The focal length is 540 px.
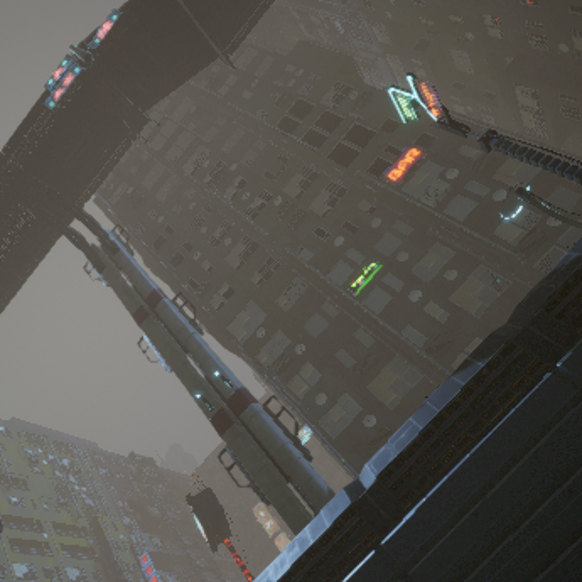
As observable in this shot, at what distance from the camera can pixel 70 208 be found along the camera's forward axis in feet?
110

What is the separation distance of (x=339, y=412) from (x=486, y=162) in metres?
15.1

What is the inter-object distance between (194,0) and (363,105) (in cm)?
1234

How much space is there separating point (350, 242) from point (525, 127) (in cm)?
1754

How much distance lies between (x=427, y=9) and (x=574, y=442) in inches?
1403

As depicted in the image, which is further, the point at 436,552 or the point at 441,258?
the point at 441,258

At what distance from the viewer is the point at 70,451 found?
6787cm

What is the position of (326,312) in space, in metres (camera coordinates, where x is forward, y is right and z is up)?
(31.45, 1.91, -1.46)

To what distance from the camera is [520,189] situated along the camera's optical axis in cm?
2110

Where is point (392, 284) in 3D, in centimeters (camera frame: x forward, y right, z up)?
(2852, 504, 13)

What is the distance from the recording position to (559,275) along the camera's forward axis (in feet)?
49.0

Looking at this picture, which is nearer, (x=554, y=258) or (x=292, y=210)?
(x=554, y=258)

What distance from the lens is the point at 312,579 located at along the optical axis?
1375 centimetres

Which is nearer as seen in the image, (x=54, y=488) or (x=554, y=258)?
(x=554, y=258)

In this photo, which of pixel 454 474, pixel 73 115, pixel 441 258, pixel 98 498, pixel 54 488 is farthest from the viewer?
pixel 98 498

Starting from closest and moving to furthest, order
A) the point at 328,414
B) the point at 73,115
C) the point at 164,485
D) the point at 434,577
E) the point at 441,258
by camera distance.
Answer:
1. the point at 434,577
2. the point at 328,414
3. the point at 441,258
4. the point at 73,115
5. the point at 164,485

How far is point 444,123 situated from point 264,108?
2286 cm

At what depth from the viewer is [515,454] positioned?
12.6 m

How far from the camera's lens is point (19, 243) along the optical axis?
110ft

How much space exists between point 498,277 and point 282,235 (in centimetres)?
1267

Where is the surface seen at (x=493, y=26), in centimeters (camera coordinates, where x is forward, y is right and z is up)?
(3693, 1207, 1571)

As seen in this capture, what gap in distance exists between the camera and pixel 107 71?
32616 millimetres

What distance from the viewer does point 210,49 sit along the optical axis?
32700 millimetres
